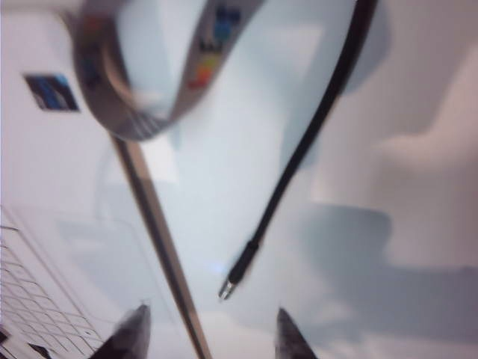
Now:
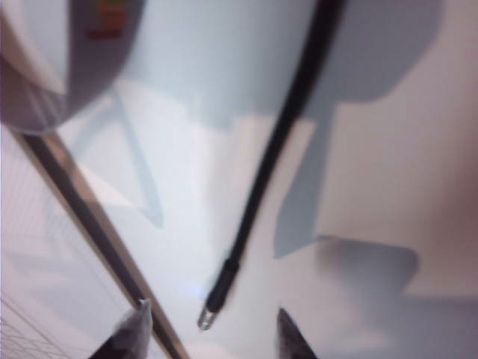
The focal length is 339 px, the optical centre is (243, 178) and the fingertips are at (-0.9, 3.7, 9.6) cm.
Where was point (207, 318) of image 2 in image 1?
[227, 288]
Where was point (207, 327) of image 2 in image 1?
[226, 297]
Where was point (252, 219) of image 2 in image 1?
[273, 211]
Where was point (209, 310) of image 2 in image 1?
[230, 281]
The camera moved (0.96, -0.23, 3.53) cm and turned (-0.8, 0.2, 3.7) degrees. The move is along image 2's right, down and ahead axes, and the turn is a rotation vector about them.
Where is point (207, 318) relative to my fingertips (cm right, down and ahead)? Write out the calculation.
Match in image 1: (227, 288)
Lens distortion: small
Corrected for the turn = (227, 288) rotated by (0.8, -0.2, -3.7) degrees = (233, 284)
Shift in y = 284 - 318 = -34 px
Pixels from centre = 284 - 178 = 106 px
Depth = (focal length × move down - pixels from centre × move ahead) / shift = (339 × (-0.23) - 106 × 3.53) / (-34) = (-77.97 - 374.18) / (-34) = -452.15 / (-34) = 13.3 cm
Right of the camera = (x - centre x) × depth / focal length = (207 - 243) × 13.3 / 339 = -1.4 cm
Down from the camera = (y - centre y) × depth / focal length = (318 - 178) × 13.3 / 339 = 5.5 cm
Offset = (right, down, depth) - fingertips = (-1.4, 5.5, 13.3) - (-0.9, 3.7, 9.6) = (-0.5, 1.8, 3.7) cm
Would closing now pinch that exact spot? no
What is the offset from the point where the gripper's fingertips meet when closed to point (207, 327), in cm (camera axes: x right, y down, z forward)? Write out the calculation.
Match in image 1: (226, 297)
Lens distortion: small
Corrected for the turn = (226, 297) rotated by (0.8, -0.2, -3.7) degrees = (232, 293)
Shift in y = 293 - 327 = -34 px
Pixels from centre = 293 - 178 = 115 px
Depth = (focal length × move down - pixels from centre × move ahead) / shift = (339 × (-0.23) - 115 × 3.53) / (-34) = (-77.97 - 405.95) / (-34) = -483.92 / (-34) = 14.2 cm
Right of the camera = (x - centre x) × depth / focal length = (207 - 243) × 14.2 / 339 = -1.5 cm
Down from the camera = (y - centre y) × depth / focal length = (327 - 178) × 14.2 / 339 = 6.2 cm
Offset = (right, down, depth) - fingertips = (-1.5, 6.2, 14.2) - (-0.9, 3.7, 9.6) = (-0.6, 2.5, 4.6) cm
Would closing now pinch that exact spot? no
